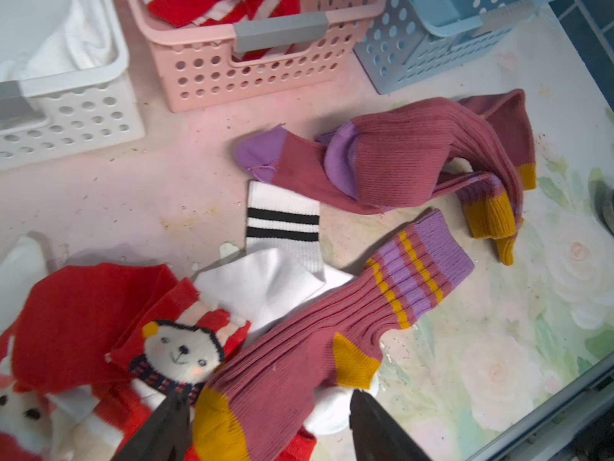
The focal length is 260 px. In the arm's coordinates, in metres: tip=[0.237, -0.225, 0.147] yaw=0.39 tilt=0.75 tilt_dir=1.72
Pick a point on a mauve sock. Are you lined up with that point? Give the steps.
Mauve sock: at (289, 360)
Spot straight below the gripper: (240, 354)
Error right in the picture ≈ 0.037 m
Error up in the picture ≈ -0.004 m
Picture right, in the arm's axes = (cos(yaw), sin(yaw)) = (cos(0.39), sin(0.39)) = (0.925, 0.380)
Picture up, in the arm's axes = (-sin(yaw), cos(yaw)) = (-0.380, 0.925)
Move = error right × picture right + error up × picture up = 0.037 × (0.925, 0.380) + (-0.004) × (-0.380, 0.925) = (0.036, 0.010) m
Goal = tip + move = (0.237, -0.225) + (0.036, 0.010) = (0.273, -0.215) m
Distance to move = √(0.036² + 0.010²) = 0.037 m
Lined up (within 0.02 m)? 0.037 ≥ 0.02, so no
